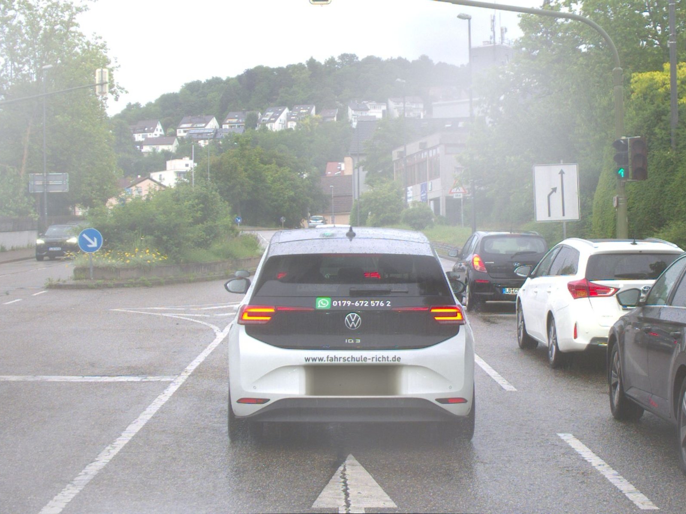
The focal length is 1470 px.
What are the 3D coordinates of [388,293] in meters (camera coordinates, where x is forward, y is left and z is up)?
(9.85, -0.30, -0.24)

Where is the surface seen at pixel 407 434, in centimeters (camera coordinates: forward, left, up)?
(990, -44, -119)

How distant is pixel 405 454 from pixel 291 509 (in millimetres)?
1996

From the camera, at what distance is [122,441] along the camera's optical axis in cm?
1068

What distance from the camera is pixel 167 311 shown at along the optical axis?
26113 millimetres

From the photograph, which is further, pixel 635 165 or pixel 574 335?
pixel 635 165

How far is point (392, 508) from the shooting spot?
8.12 m

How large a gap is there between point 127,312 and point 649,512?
736 inches

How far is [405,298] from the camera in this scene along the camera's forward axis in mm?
9772

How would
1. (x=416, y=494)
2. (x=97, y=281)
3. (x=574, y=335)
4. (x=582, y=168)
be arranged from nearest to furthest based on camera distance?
(x=416, y=494) → (x=574, y=335) → (x=97, y=281) → (x=582, y=168)

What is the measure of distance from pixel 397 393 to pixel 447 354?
1.39 feet

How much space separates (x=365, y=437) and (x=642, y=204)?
24488mm

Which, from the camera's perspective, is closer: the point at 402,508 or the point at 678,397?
the point at 402,508

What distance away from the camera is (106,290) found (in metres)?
33.3

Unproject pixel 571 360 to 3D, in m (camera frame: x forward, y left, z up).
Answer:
(16.01, -2.49, -1.13)

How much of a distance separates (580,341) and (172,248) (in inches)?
947

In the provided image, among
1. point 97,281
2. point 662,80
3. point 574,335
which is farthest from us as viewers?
point 662,80

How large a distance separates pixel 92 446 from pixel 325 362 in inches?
78.7

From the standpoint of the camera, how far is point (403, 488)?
9367mm

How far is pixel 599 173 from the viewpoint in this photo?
42253 mm

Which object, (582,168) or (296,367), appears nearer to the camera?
(296,367)

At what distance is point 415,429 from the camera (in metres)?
9.73

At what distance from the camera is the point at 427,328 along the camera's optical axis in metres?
9.84
